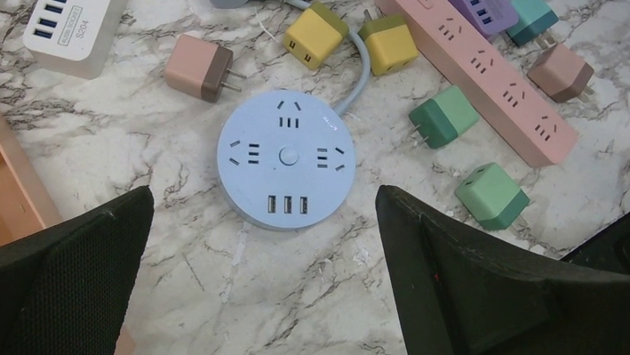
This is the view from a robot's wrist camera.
(1) Explaining to a person looking back at the camera: is the round blue power strip @ (286, 154) on their left or right relative to the teal plug @ (492, 197)?
A. left
B. right
Solution: B
(2) To shift a zoomed-in viewing window from the teal plug @ (492, 197) over to the round blue power strip @ (286, 154), would the window move right or left?
A. right
B. left
Solution: B
